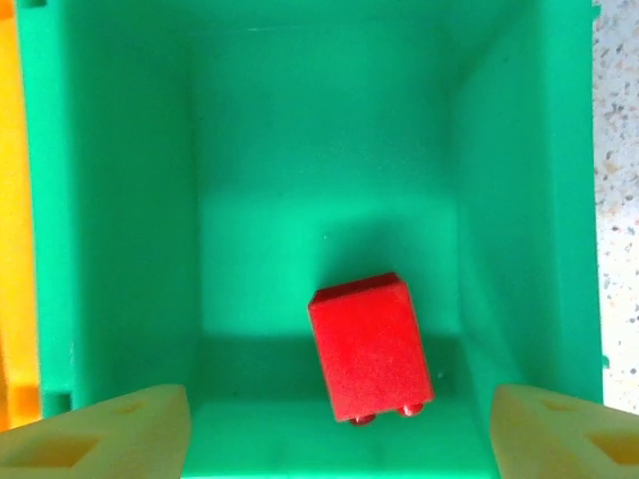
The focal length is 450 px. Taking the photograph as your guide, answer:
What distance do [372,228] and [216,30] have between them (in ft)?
0.309

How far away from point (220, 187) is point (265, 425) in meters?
0.088

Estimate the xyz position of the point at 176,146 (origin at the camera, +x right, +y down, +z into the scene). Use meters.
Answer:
(-0.049, -0.032, 0.153)

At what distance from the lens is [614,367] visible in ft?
0.537

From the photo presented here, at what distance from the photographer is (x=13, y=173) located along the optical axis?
98 millimetres

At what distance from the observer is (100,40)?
0.110 m

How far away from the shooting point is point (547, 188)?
0.296 feet

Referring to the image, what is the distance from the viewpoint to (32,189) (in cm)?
9.7

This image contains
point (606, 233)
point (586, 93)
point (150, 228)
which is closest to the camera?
point (586, 93)

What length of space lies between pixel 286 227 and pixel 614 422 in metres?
0.122

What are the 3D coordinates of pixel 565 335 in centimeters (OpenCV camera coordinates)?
(5.1, 2.0, 9.0)

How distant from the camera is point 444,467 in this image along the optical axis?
12.9 cm

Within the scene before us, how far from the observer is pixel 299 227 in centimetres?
16.9

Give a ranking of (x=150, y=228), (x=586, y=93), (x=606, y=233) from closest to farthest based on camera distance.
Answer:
1. (x=586, y=93)
2. (x=150, y=228)
3. (x=606, y=233)

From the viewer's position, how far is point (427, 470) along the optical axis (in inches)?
5.07

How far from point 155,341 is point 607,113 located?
17.6 cm

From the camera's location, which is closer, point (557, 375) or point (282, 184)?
point (557, 375)

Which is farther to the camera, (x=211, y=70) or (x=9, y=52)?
(x=211, y=70)

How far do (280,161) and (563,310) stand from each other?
11.2 centimetres

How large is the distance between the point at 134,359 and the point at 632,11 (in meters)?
0.205

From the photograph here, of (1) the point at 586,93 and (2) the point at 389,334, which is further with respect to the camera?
(2) the point at 389,334

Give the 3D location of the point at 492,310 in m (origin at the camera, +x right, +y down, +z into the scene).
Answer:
(0.051, 0.021, 0.128)

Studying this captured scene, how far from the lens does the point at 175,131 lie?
0.153 m
